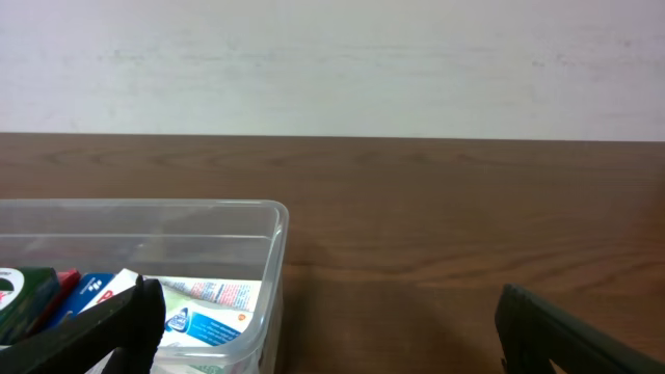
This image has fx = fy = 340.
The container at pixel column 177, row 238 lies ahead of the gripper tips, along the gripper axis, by 7 inches.
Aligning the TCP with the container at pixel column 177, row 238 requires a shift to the left.
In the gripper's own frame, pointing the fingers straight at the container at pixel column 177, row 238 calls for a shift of 5 inches to the left and 4 inches down.
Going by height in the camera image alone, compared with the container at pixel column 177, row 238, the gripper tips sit lower.
